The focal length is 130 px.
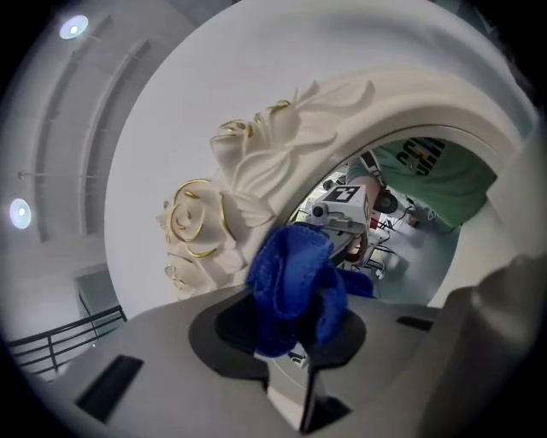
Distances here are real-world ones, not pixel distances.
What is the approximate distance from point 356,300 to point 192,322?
0.311 ft

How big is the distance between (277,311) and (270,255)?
0.042m

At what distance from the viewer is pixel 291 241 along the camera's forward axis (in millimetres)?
95

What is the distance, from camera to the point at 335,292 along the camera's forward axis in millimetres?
73

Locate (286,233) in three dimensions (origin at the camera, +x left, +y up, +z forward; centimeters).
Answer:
(-1.0, -1.1, 9.6)

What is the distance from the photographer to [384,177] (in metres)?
0.417

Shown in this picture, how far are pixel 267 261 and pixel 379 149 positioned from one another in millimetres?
568

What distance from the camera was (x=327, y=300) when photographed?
0.068 metres

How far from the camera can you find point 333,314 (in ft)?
0.200

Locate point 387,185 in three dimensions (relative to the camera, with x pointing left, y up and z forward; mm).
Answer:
(-480, 145, 427)

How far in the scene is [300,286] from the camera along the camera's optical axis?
0.081 meters

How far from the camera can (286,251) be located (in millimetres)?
94

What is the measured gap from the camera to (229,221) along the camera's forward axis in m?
0.104

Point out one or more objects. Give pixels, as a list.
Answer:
- blue cloth (294, 287)
